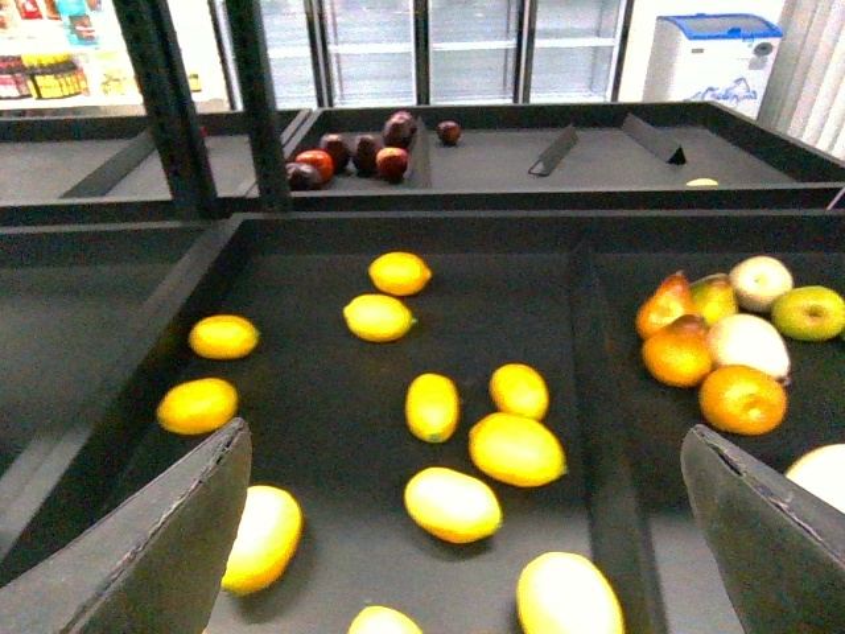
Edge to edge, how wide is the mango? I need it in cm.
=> 6.1 centimetres.
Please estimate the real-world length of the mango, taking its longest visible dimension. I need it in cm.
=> 9.1 centimetres.
